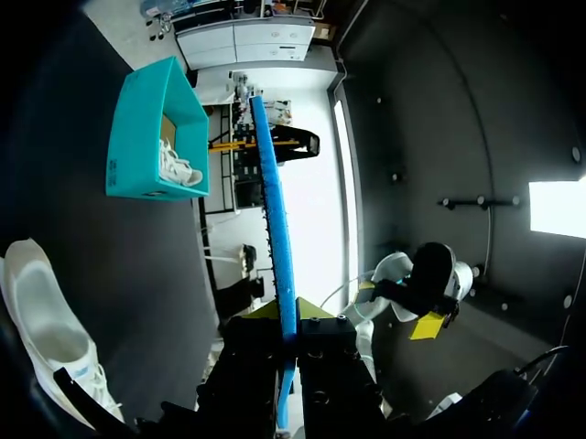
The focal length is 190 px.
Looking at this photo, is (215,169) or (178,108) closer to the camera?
(178,108)

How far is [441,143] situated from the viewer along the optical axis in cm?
176.5

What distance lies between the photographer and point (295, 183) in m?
3.19

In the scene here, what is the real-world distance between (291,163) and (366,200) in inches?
55.82

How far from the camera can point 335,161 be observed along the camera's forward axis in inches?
130.47

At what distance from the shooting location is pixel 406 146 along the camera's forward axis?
2439 mm

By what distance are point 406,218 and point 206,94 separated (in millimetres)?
3600

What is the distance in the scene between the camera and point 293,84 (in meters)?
2.93

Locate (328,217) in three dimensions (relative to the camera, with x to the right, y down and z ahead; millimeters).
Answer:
(642, -126, 3345)

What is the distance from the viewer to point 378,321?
10.715 ft

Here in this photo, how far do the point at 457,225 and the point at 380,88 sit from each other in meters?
2.65

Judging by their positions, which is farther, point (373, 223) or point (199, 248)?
point (373, 223)

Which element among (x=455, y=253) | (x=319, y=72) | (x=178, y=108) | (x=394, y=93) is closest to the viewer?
(x=178, y=108)

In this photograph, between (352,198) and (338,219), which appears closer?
(352,198)

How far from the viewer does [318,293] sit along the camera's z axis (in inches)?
134.63

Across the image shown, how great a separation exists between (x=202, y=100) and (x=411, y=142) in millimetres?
3119

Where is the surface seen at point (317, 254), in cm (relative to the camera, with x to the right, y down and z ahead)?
(45.2, 53.3, 335.3)

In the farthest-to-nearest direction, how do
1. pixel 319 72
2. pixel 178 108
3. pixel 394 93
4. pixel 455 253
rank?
pixel 319 72 → pixel 394 93 → pixel 455 253 → pixel 178 108

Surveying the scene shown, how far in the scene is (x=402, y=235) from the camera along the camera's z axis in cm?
286.3

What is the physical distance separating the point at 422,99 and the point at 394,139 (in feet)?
3.06

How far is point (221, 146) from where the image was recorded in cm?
230.0

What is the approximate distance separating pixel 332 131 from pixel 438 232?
2526 millimetres

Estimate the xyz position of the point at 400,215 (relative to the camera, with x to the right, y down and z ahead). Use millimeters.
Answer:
(1816, -150, 2863)
